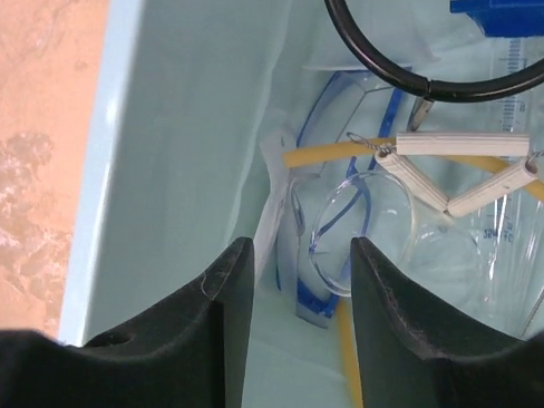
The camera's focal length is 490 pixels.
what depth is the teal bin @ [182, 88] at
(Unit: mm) The camera is 166 millimetres from the teal bin @ [182, 88].
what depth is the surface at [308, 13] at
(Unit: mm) The camera is 233 millimetres from the surface at [308, 13].
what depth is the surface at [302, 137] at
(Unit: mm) The camera is 269 millimetres from the surface at [302, 137].
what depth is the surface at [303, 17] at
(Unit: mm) The camera is 233 millimetres from the surface at [303, 17].
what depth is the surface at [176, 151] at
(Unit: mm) The camera is 178 millimetres from the surface at [176, 151].
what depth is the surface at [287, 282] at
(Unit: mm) The camera is 290 millimetres from the surface at [287, 282].
